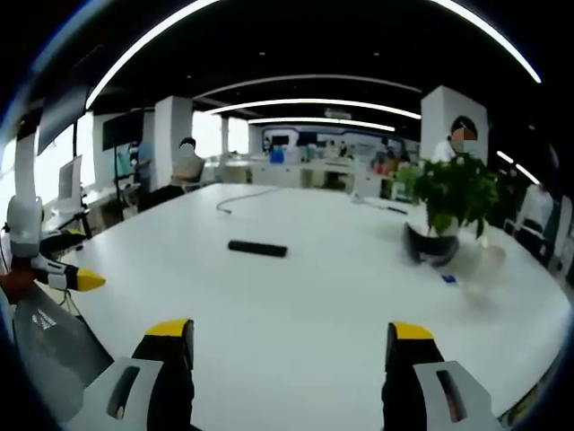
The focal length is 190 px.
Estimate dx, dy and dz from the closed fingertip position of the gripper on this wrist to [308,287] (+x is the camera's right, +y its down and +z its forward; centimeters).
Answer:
(2.5, 5.2, 21.8)

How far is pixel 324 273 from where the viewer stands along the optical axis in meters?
0.39

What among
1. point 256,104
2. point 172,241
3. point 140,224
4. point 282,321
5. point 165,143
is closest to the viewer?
point 282,321

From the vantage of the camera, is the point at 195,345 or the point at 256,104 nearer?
the point at 195,345

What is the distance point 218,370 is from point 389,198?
276.5cm

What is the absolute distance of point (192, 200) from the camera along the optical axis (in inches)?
35.41

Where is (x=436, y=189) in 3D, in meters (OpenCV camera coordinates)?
(0.392, -0.109, 0.385)

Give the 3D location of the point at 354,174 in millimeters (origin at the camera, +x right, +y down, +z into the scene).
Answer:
(947, -807, 2536)

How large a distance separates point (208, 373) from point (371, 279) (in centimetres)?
34.3

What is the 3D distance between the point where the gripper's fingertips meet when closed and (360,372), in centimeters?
16.0

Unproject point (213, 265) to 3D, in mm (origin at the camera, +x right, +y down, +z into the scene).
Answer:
(-167, 77, 398)

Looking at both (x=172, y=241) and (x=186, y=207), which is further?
(x=186, y=207)

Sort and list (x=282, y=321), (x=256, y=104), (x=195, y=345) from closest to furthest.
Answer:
(x=195, y=345) → (x=282, y=321) → (x=256, y=104)

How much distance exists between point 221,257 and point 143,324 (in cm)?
24.6

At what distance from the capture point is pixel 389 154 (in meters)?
2.71

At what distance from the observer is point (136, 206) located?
1841 mm

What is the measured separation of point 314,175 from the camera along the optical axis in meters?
3.45

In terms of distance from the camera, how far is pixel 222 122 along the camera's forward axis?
4650mm

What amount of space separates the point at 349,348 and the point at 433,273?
1.051 ft

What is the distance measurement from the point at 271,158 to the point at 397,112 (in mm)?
3455

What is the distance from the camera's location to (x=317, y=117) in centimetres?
474.7

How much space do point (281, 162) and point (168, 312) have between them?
11.234 ft

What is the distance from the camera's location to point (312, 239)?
1.747 ft

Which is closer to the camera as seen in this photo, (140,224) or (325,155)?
(140,224)

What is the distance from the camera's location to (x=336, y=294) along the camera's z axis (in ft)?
1.07

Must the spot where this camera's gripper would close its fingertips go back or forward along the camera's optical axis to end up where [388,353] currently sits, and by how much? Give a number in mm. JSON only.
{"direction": "back", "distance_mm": 50}

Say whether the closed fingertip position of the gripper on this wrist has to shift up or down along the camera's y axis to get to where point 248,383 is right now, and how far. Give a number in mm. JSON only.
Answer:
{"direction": "down", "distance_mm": 128}
